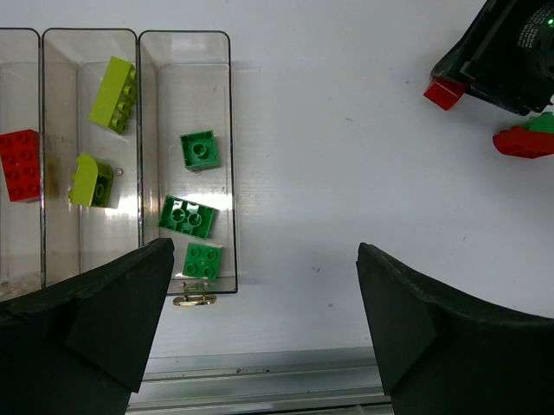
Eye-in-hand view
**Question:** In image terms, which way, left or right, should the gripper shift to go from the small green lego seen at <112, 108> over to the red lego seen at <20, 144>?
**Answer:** Left

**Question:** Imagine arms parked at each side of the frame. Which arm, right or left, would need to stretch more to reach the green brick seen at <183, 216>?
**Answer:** Right

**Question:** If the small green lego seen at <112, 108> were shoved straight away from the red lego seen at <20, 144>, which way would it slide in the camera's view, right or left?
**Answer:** Right

